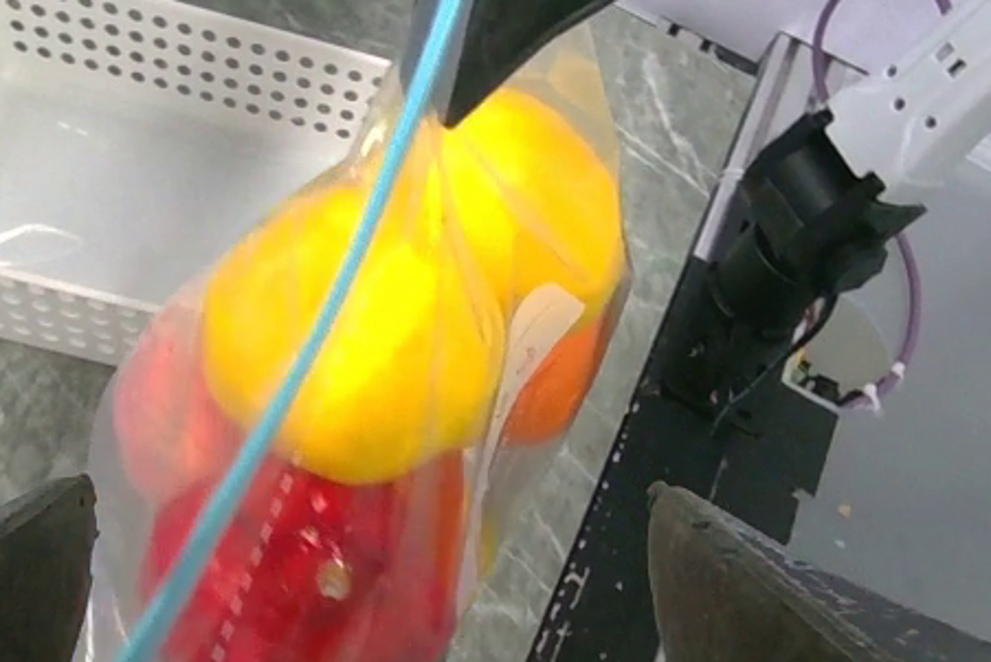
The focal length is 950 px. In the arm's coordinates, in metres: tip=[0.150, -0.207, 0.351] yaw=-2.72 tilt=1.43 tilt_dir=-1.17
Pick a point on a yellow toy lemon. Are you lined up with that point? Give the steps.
Yellow toy lemon: pixel (394, 399)
Spot straight below the gripper: (313, 641)
Offset right in the image ≈ 0.010 m
Offset up in the image ≈ 0.042 m
Image right, in the arm's axes = (cos(yaw), sin(yaw)) = (cos(-2.72), sin(-2.72)) = (-0.912, -0.409)
Image up, in the arm's axes = (-sin(yaw), cos(yaw)) = (0.409, -0.912)
Move = offset right × image right + offset up × image up = 0.010 × (-0.912, -0.409) + 0.042 × (0.409, -0.912) = (0.008, -0.042) m
Target = tip + move = (0.150, -0.207) + (0.008, -0.042) = (0.158, -0.249) m
Distance to move = √(0.008² + (-0.042)²) = 0.043 m
Lined up (within 0.02 m)? 0.043 ≥ 0.02, so no
